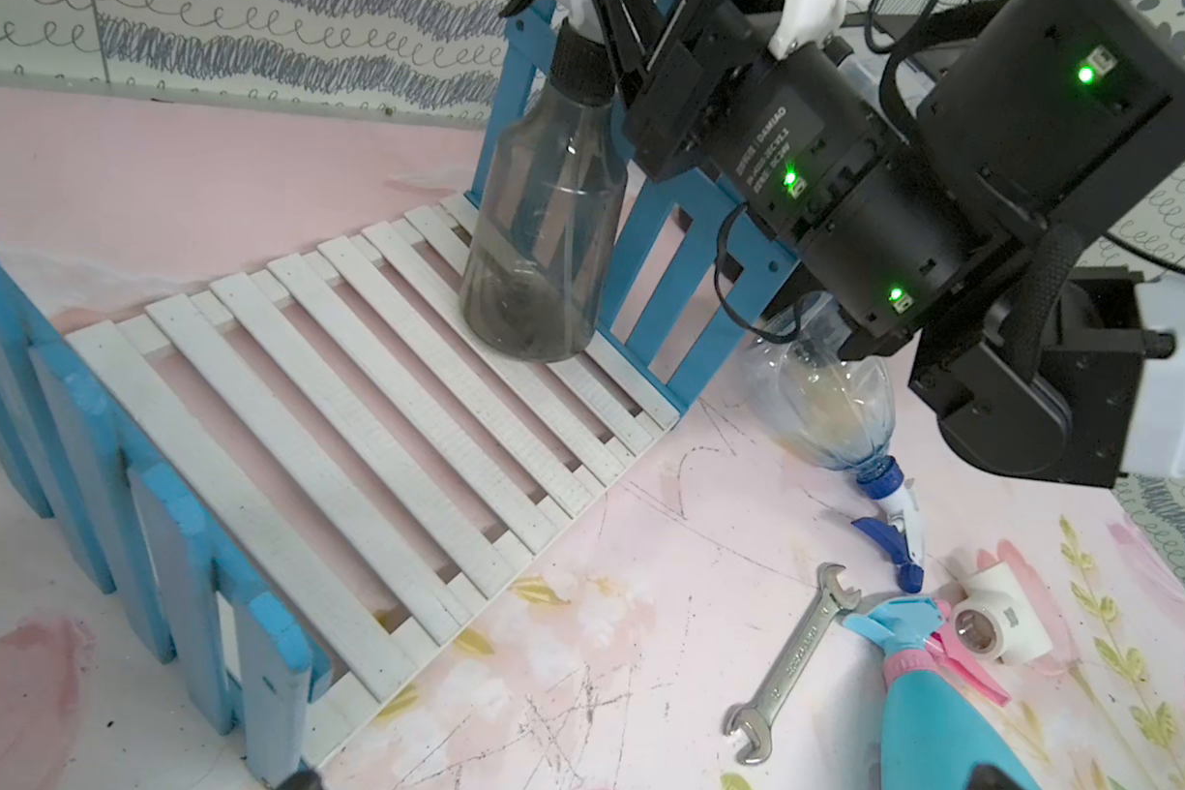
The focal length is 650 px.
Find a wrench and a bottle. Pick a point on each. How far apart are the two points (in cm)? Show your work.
Wrench: at (750, 718), depth ≈ 35.2 cm
Bottle: at (544, 238), depth ≈ 33.1 cm
Offset across the image ≈ 26.0 cm
Depth offset = 35.2 - 33.1 = 2.1 cm
Distance = √(offset across the image² + depth offset²) = √(26.0² + 2.1²) = 26.1 cm
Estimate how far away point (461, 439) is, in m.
0.35
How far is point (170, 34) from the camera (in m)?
0.41
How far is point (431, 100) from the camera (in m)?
0.53
